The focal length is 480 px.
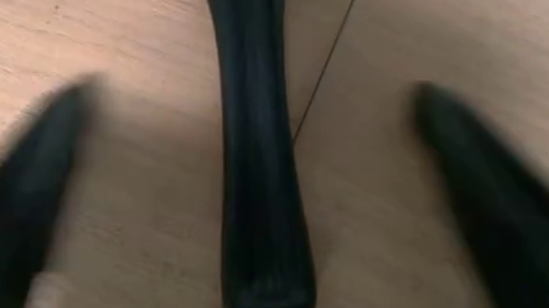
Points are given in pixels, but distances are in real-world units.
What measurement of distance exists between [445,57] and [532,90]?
0.030 m

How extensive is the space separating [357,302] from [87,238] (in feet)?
0.276

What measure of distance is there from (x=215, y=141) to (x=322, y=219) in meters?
0.042

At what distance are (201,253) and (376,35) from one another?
9.4 centimetres

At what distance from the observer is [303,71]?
0.544ft

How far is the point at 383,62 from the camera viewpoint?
168mm

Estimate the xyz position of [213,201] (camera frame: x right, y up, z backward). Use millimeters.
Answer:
(-20, -15, -152)

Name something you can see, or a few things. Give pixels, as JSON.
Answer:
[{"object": "handle", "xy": [247, 100]}]

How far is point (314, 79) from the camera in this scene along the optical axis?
0.546 feet

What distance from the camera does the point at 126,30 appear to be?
16.2cm

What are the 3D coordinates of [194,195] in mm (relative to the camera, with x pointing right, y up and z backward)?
(-26, -13, -152)

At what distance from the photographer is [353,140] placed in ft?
0.539

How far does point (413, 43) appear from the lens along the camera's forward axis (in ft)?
0.553

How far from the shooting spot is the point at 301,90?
0.165 m

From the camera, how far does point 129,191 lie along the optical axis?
15.0cm
